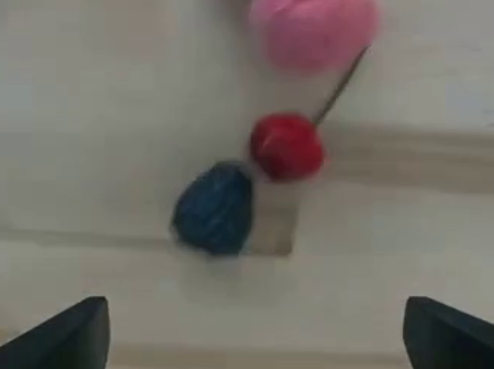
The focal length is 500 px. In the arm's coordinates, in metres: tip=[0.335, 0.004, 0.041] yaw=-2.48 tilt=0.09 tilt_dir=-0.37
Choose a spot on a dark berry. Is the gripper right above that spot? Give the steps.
Dark berry: at (215, 207)
Going straight down, the gripper lands at: (268, 250)
Gap right in the image ≈ -0.016 m
Gap up in the image ≈ 0.016 m
Image right, in the arm's axes = (cos(yaw), sin(yaw)) = (cos(-2.48), sin(-2.48)) = (-0.789, -0.614)
Image up, in the arm's axes = (-sin(yaw), cos(yaw)) = (0.614, -0.789)
Move = gap right × image right + gap up × image up = -0.016 × (-0.789, -0.614) + 0.016 × (0.614, -0.789) = (0.022, -0.003) m
New position = tip + move = (0.335, 0.004) + (0.022, -0.003) = (0.357, 0.001) m
Length of the move = √(0.022² + (-0.003)²) = 0.022 m
Lined up (within 0.02 m)? 0.022 ≥ 0.02, so no
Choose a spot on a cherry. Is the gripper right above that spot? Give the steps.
Cherry: at (288, 145)
Going straight down, the gripper lands at: (268, 250)
Gap right in the image ≈ 0.004 m
Gap up in the image ≈ 0.034 m
Image right, in the arm's axes = (cos(yaw), sin(yaw)) = (cos(-2.48), sin(-2.48)) = (-0.789, -0.614)
Image up, in the arm's axes = (-sin(yaw), cos(yaw)) = (0.614, -0.789)
Move = gap right × image right + gap up × image up = 0.004 × (-0.789, -0.614) + 0.034 × (0.614, -0.789) = (0.018, -0.029) m
New position = tip + move = (0.335, 0.004) + (0.018, -0.029) = (0.353, -0.025) m
Length of the move = √(0.018² + (-0.029)²) = 0.034 m
Lined up (within 0.02 m)? 0.034 ≥ 0.02, so no
